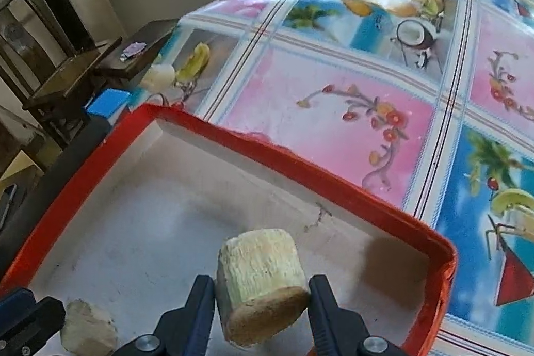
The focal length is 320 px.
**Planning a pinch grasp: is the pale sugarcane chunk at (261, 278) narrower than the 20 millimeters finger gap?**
nope

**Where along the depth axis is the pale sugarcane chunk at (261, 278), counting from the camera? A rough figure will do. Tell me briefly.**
It's about 103 millimeters away.

